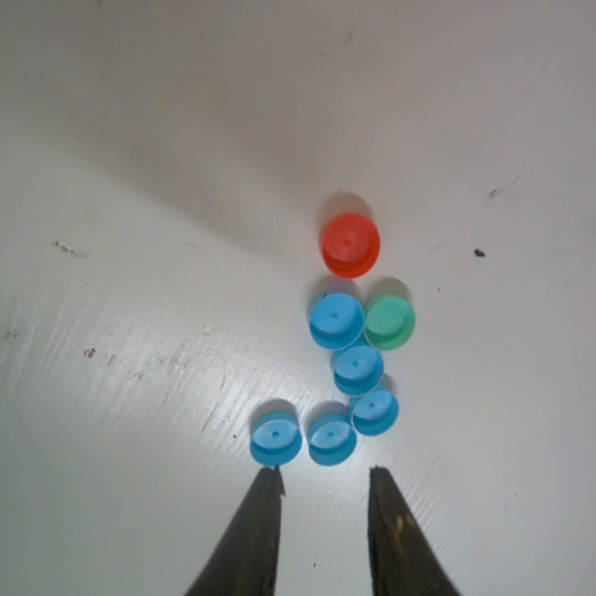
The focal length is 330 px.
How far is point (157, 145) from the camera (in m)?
0.123
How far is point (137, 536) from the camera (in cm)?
17.1
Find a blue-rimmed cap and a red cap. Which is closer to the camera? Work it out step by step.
Blue-rimmed cap: at (275, 431), depth ≈ 17.0 cm
Red cap: at (348, 237), depth ≈ 14.7 cm
Depths: 14.7 < 17.0
Closer: red cap
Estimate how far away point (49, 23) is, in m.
0.107
